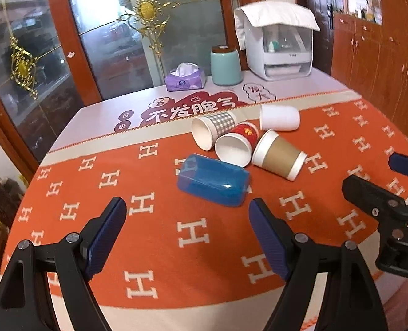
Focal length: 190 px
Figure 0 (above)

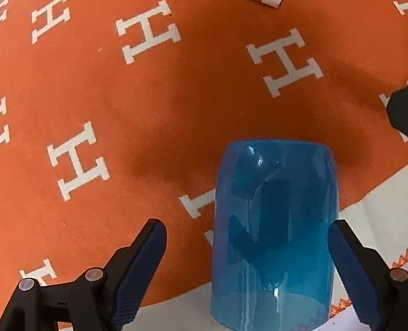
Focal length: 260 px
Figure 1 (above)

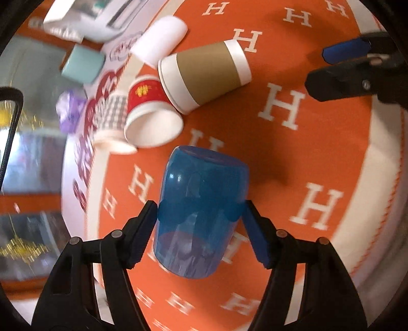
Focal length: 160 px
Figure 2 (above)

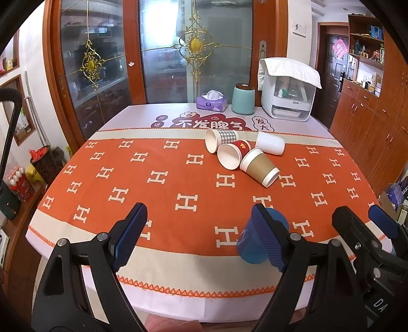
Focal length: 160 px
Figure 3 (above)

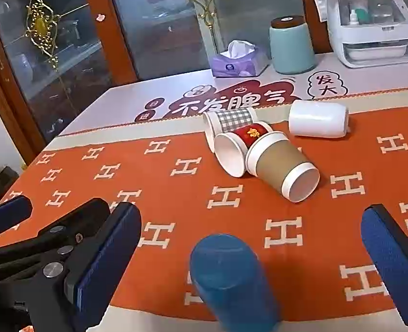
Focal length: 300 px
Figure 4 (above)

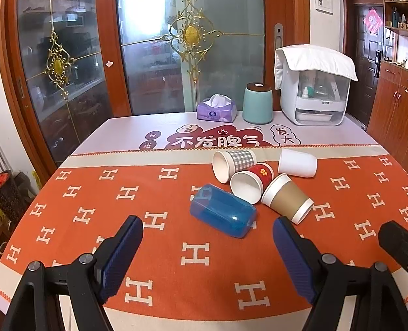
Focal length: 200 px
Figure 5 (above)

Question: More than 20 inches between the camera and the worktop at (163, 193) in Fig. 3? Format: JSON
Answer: {"answer": false}

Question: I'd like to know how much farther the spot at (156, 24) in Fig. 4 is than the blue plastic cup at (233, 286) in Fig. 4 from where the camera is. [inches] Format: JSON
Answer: {"answer_in": 27.3}

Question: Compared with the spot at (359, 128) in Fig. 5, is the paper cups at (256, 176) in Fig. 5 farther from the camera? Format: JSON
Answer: {"answer": false}

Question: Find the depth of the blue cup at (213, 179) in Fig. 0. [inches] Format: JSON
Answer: {"answer_in": 11.7}

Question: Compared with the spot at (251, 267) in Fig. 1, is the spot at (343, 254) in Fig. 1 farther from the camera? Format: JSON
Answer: {"answer": false}

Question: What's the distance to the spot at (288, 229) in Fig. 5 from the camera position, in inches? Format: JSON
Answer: {"answer_in": 3.9}

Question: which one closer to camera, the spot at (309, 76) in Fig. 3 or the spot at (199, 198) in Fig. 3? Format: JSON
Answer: {"answer": "spot at (199, 198) in Fig. 3"}

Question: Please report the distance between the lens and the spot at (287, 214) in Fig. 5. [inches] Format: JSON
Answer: {"answer_in": 13.5}

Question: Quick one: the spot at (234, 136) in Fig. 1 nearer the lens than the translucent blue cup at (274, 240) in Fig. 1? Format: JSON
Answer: {"answer": false}

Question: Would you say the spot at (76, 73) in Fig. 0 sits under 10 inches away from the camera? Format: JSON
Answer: {"answer": false}

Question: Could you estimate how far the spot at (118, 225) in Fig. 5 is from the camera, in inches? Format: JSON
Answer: {"answer_in": 14.7}

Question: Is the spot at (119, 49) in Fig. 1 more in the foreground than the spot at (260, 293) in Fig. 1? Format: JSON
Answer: {"answer": false}

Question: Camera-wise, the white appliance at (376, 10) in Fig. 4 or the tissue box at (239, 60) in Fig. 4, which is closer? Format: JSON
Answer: {"answer": "white appliance"}

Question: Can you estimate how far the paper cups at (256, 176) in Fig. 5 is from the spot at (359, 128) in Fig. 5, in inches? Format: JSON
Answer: {"answer_in": 26.7}

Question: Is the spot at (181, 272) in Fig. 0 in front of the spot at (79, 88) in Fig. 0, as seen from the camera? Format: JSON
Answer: {"answer": true}

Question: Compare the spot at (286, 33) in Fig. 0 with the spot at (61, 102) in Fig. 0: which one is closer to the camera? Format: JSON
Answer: {"answer": "spot at (286, 33) in Fig. 0"}

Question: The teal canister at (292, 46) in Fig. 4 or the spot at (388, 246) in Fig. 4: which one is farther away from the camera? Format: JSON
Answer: {"answer": "teal canister at (292, 46) in Fig. 4"}

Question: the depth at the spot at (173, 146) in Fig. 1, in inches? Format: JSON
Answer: {"answer_in": 7.1}

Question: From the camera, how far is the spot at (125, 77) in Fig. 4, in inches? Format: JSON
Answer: {"answer_in": 40.4}

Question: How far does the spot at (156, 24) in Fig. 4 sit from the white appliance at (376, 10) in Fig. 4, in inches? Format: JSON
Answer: {"answer_in": 26.8}

